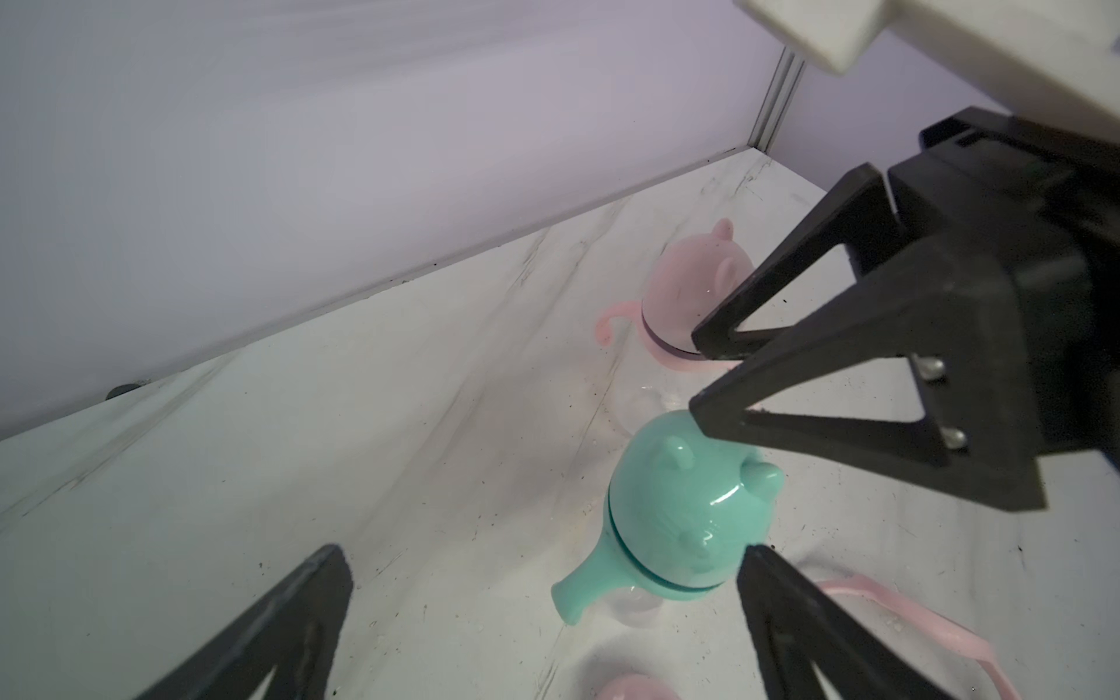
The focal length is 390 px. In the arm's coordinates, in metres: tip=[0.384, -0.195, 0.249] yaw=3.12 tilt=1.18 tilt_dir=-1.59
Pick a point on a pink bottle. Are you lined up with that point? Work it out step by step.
Pink bottle: pixel (702, 268)
Where the gripper would land if it went straight down: (547, 659)
Gap right in the image ≈ 0.090 m
Gap up in the image ≈ 0.160 m
Image right, in the arm's axes = (cos(yaw), sin(yaw)) = (cos(3.12), sin(3.12)) = (-1.000, 0.022)
Image up, in the arm's axes = (-sin(yaw), cos(yaw)) = (-0.022, -1.000)
Move = gap right × image right + gap up × image up = 0.090 × (-1.000, 0.022) + 0.160 × (-0.022, -1.000) = (-0.094, -0.158) m
Target = tip + move = (0.384, -0.195) + (-0.094, -0.158) = (0.290, -0.353) m
Distance to move = √((-0.094)² + (-0.158)²) = 0.184 m
Lined up (within 0.02 m)? 0.184 ≥ 0.02, so no
